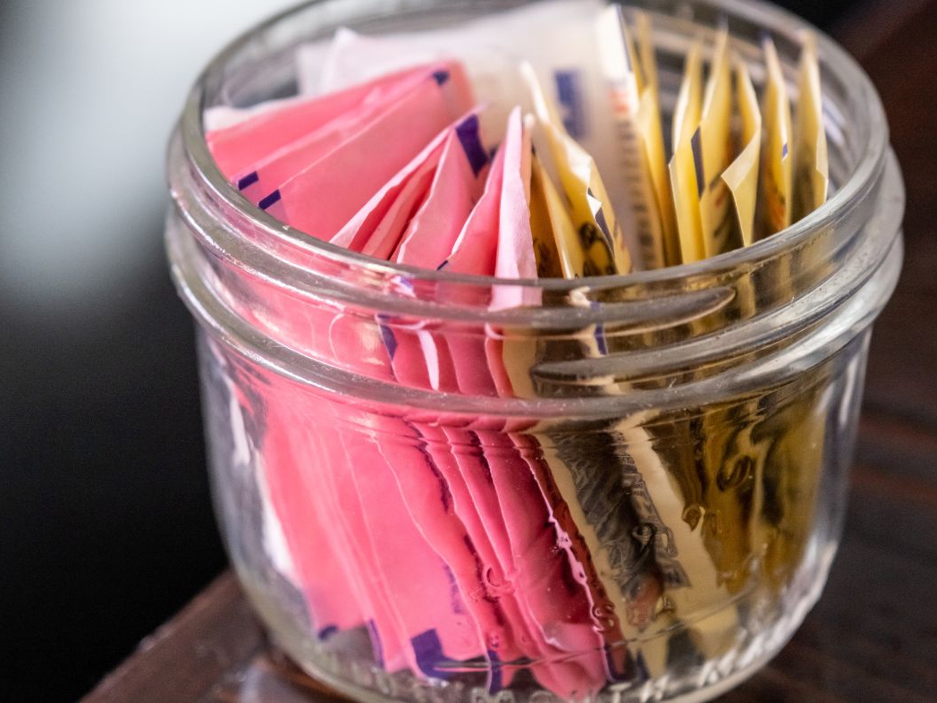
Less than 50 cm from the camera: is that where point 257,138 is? yes
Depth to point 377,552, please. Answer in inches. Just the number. 7.4
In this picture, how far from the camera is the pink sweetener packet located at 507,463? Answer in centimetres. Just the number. 17.7
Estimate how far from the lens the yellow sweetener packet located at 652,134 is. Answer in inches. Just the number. 7.5
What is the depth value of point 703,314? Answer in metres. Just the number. 0.173
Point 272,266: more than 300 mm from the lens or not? no
